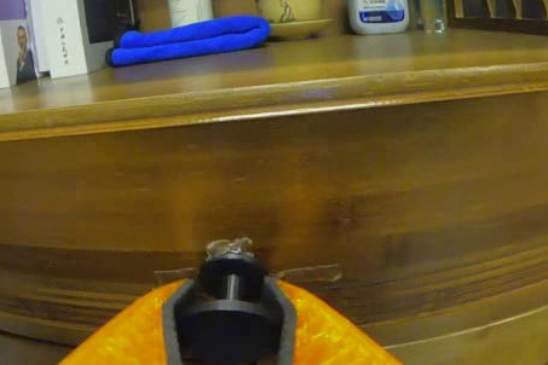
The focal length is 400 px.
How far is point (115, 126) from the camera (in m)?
0.142
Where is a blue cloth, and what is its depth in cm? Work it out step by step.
Location: (228, 33)
Opposite edges: (109, 52), (270, 27)
Size in the image = √((270 − 109)² + (52 − 27)²) = 163 px
True size ≈ 13.8 cm
Depth = focal length × true size / size in the image = 400 × 13.8 / 163 = 33.9 cm
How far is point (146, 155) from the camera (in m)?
0.142
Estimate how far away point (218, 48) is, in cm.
32.0
